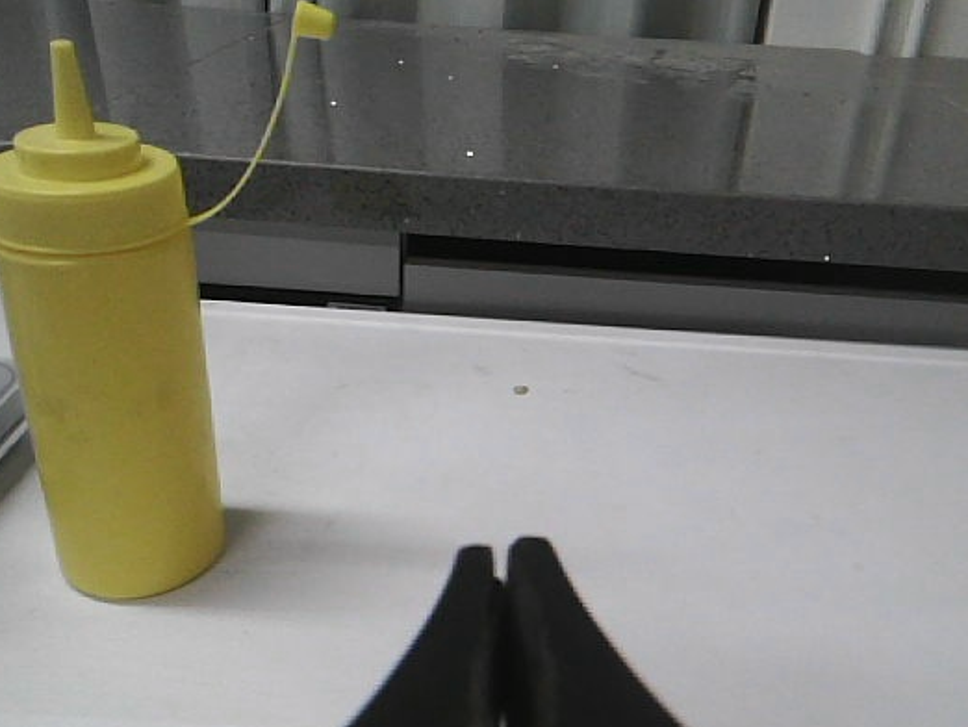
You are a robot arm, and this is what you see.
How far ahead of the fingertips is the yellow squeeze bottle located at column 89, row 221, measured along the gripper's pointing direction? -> Approx. 7.1in.
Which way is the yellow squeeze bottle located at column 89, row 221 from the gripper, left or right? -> Should be left.
